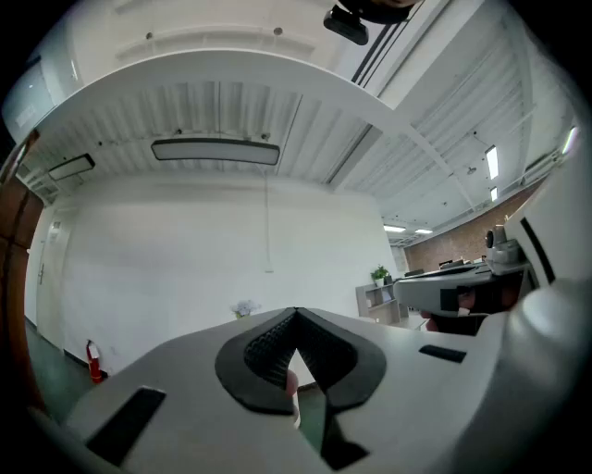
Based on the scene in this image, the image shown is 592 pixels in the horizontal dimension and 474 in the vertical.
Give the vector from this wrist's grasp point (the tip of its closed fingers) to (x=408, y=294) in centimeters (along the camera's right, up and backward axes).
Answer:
(11.3, -0.8, -1.1)

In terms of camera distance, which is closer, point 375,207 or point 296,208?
point 296,208

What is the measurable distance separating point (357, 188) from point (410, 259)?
17.973ft

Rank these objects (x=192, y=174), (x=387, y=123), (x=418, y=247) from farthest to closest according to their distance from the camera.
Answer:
(x=418, y=247) > (x=192, y=174) > (x=387, y=123)

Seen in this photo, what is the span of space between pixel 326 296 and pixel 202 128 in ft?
7.205

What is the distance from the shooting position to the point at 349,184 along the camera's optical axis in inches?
84.83

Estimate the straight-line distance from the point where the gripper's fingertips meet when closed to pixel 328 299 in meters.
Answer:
1.510

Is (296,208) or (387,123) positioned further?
(296,208)

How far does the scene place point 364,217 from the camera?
2.135m

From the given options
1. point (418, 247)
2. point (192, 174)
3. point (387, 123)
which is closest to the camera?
point (387, 123)

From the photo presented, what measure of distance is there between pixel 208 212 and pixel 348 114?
1.785 m

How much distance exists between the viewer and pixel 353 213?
2.068 m

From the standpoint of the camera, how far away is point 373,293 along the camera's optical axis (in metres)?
1.591

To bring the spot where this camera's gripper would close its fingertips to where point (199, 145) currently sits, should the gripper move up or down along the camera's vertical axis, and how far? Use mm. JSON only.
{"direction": "up", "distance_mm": 819}

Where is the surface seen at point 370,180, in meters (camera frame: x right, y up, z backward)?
(1.235, 0.949, -2.077)

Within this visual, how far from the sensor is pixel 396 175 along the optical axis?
192.9 cm

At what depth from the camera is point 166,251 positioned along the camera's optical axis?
1.075 metres

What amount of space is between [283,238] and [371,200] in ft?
6.256

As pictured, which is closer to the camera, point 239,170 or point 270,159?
point 270,159

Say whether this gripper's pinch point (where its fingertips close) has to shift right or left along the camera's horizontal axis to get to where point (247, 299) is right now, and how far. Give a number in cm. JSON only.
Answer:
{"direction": "left", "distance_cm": 45.9}

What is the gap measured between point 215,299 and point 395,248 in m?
6.587

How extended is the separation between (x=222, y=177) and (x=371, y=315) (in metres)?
2.523

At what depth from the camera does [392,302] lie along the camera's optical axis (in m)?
1.619

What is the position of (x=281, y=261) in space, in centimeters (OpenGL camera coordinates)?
(-15.2, -24.6, -143.2)

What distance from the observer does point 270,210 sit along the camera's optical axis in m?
1.608

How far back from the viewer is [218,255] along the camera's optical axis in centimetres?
124.8

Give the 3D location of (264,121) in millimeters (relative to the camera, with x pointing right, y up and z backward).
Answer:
(-316, 1142, -1123)
